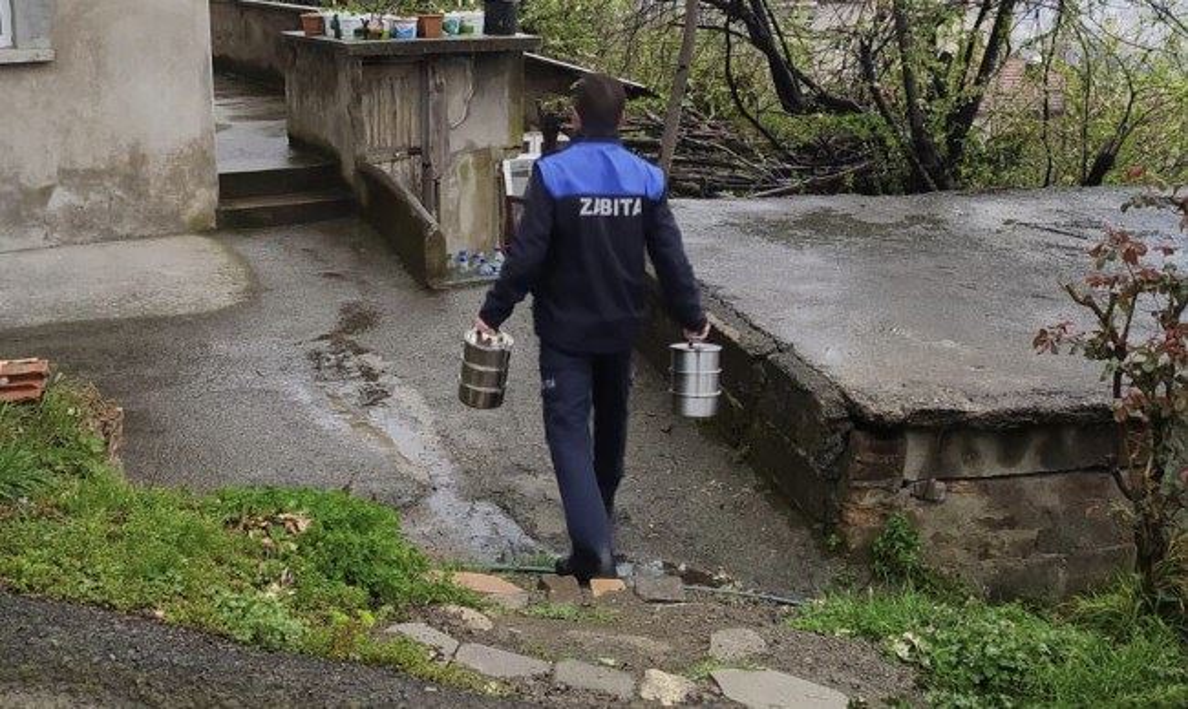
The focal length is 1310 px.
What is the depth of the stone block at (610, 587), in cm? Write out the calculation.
Edges: (589, 588), (626, 586)
Physical size ≈ 14.3 cm
Size in the image = sqrt((626 - 589)^2 + (588 - 586)^2) = 37 px
Depth = focal length * physical size / size in the image = 1310 * 14.3 / 37 = 506.3 cm
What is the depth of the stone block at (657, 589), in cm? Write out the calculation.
Edges: (633, 590), (685, 590)
Physical size ≈ 20.2 cm
Size in the image = 685 - 633 = 52 px
Depth = focal length * physical size / size in the image = 1310 * 20.2 / 52 = 508.9 cm
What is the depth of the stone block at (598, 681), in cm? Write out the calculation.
Edges: (553, 669), (635, 687)
Physical size ≈ 26.3 cm
Size in the image = sqrt((635 - 553)^2 + (687 - 669)^2) = 84 px
Depth = focal length * physical size / size in the image = 1310 * 26.3 / 84 = 410.2 cm
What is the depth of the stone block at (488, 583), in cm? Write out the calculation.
Edges: (451, 578), (523, 589)
Physical size ≈ 27.6 cm
Size in the image = sqrt((523 - 451)^2 + (589 - 578)^2) = 73 px
Depth = focal length * physical size / size in the image = 1310 * 27.6 / 73 = 495.3 cm
